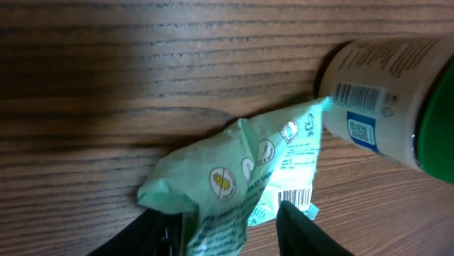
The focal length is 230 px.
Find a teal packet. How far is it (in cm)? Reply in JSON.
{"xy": [207, 181], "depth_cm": 9.4}
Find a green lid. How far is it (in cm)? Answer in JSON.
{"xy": [435, 138], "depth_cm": 8.9}
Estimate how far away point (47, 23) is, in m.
0.086
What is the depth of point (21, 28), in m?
0.084
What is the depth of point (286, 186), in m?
0.127
